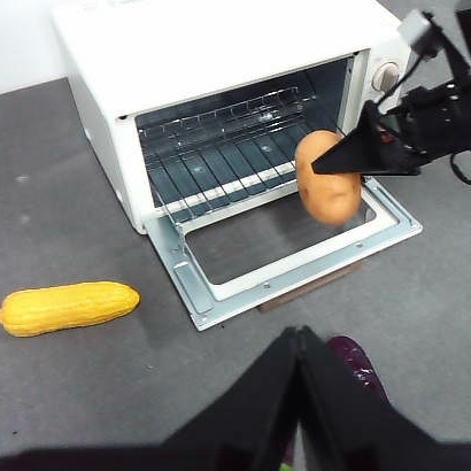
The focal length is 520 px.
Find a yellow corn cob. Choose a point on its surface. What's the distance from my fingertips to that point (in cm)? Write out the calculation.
Where the fingertips would meet: at (301, 363), depth ≈ 12.3 cm
Yellow corn cob: at (29, 313), depth ≈ 52.4 cm
Ahead = object depth − fingertip depth = 52.4 − 12.3 = 40.1 cm
Right of the fingertips ≈ -26.9 cm
Down from the fingertips ≈ 4.5 cm
Total distance = √(ahead² + right² + down²) = √(40.1² + (-26.9)² + 4.5²) = 48.5 cm
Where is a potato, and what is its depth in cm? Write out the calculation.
Position in the image: (330, 197)
Edges: (305, 137), (346, 220)
Size in pixels = √((346 − 305)² + (220 − 137)²) = 93 px
Physical size ≈ 9.7 cm
Depth = focal length × physical size / size in pixels = 520 × 9.7 / 93 = 54.2 cm
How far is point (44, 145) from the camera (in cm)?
72.7
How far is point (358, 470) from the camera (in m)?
0.06
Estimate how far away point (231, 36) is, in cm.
55.8
